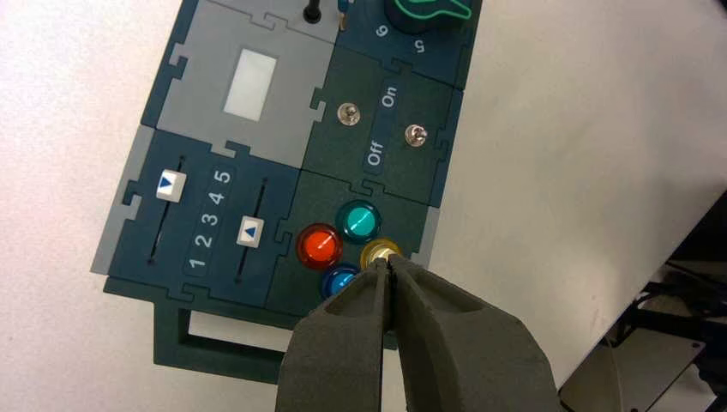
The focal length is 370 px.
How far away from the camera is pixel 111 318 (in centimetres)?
30.7

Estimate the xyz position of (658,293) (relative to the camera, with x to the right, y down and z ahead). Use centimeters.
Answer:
(35.1, 10.2, 43.6)

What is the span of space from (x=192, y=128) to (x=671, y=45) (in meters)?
0.580

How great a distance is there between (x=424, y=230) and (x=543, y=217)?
0.641 feet

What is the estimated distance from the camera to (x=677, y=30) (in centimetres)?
47.8

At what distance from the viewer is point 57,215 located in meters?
0.305

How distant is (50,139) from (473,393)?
0.383m

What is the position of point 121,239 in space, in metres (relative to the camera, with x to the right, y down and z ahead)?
(-0.155, 0.020, 0.236)

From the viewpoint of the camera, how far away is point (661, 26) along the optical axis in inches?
18.63

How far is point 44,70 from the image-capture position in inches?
12.34

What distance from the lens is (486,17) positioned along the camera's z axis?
16.37 inches

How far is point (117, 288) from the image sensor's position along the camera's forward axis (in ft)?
0.768

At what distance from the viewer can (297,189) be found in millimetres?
266

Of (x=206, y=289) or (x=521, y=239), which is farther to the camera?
(x=521, y=239)

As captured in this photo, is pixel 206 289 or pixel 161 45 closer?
pixel 206 289

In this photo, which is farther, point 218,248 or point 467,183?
point 467,183

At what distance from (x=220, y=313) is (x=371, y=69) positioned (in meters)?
0.208

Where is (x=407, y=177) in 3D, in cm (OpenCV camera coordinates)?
(3.4, -2.3, 28.5)

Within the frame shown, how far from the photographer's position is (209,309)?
9.63 inches

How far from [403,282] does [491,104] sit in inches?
13.78

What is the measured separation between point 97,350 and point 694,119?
2.305 ft

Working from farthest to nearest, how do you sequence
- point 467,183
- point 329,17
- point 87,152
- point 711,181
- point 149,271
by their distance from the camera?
point 711,181, point 467,183, point 87,152, point 329,17, point 149,271

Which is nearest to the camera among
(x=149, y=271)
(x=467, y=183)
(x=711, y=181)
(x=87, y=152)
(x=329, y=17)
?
(x=149, y=271)
